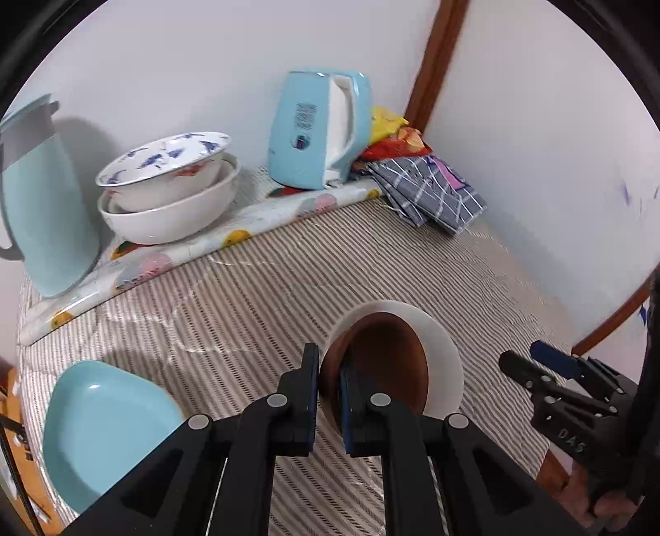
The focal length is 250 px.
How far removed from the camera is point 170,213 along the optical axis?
207 mm

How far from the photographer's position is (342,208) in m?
0.395

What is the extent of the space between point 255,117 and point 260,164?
9.9 cm

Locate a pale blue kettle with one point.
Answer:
(318, 127)

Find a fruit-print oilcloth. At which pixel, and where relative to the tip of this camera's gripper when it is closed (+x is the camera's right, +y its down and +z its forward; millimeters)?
(206, 243), offset (-138, -84, 136)

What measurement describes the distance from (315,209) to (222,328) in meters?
0.209

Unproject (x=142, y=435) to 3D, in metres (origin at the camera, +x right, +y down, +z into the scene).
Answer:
(-0.150, 0.122, 0.140)

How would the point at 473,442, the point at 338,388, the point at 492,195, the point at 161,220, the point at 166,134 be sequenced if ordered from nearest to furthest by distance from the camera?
1. the point at 473,442
2. the point at 338,388
3. the point at 161,220
4. the point at 166,134
5. the point at 492,195

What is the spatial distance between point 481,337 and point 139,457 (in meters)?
0.404

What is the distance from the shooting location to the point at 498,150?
488mm

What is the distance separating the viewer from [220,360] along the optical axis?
0.212 m

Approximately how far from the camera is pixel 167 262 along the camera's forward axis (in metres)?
0.240

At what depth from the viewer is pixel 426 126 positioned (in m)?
0.615

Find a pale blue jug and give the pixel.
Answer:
[45, 198]

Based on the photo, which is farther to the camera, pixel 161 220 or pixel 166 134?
pixel 166 134

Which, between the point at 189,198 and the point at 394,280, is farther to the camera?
the point at 394,280

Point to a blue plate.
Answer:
(103, 429)

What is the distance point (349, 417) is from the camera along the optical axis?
7.1 centimetres

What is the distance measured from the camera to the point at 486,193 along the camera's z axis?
574 mm

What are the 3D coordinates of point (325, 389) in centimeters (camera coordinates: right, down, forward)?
(0.0, 4.2, 9.9)

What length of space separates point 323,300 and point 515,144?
648 millimetres
